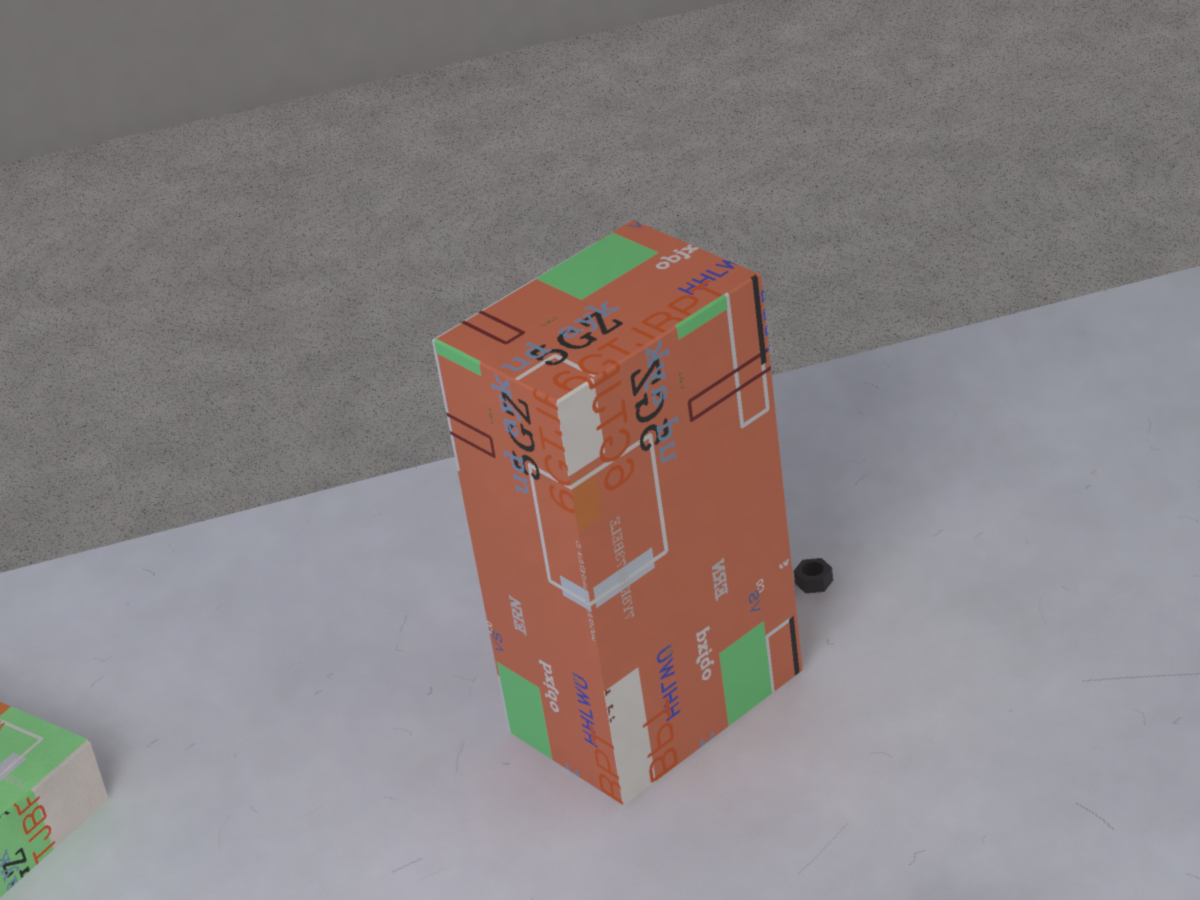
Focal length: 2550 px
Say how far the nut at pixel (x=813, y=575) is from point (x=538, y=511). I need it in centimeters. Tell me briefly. I get 18.3 cm.
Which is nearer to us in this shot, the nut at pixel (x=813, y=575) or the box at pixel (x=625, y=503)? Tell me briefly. The box is closer to the camera.
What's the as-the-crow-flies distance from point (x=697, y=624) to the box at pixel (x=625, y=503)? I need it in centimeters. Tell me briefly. Approximately 7.1 cm.
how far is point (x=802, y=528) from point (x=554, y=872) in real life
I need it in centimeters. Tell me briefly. Just about 20.2 cm.
